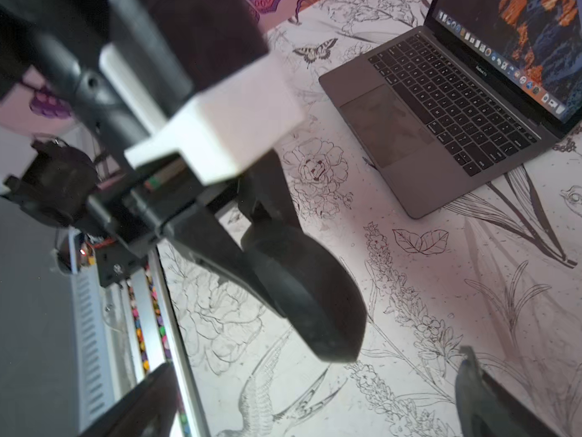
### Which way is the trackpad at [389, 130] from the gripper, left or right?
Right

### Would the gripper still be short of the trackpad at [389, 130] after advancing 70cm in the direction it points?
No

